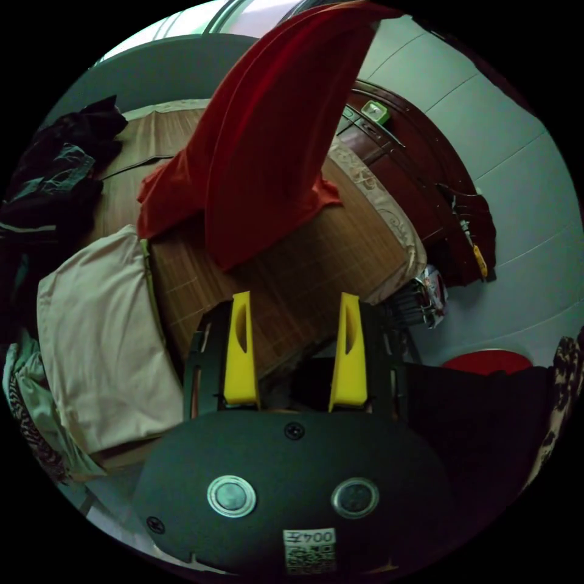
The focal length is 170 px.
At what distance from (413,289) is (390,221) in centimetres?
57.6

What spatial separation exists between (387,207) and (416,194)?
0.314 meters

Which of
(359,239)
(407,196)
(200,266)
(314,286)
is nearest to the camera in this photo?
(200,266)

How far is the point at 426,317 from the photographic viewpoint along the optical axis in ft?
3.764

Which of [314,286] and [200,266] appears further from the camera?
[314,286]

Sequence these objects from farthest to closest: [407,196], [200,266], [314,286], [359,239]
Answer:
[407,196] > [359,239] > [314,286] > [200,266]

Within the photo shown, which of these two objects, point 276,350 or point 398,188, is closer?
point 276,350

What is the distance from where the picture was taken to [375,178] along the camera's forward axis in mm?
1125

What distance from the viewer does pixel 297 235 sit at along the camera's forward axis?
0.671 metres

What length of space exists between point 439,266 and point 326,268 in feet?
4.390

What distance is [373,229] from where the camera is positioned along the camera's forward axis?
3.156 ft

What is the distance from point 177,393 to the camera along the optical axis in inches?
11.22

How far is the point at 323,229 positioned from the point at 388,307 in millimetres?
1683

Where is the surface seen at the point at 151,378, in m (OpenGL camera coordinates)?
(-0.306, -0.175, -0.268)

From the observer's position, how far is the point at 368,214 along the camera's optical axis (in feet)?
3.305

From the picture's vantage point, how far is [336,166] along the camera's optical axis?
3.593 feet

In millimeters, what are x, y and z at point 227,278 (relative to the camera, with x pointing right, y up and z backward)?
(-200, 58, -498)

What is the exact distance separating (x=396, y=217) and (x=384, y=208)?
120 millimetres

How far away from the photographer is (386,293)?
3.199 feet

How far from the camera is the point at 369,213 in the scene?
1.013m

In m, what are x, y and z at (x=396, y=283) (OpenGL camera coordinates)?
(0.710, 0.093, -1.058)

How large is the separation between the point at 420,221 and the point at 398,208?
213 millimetres

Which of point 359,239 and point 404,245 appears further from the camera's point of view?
point 404,245
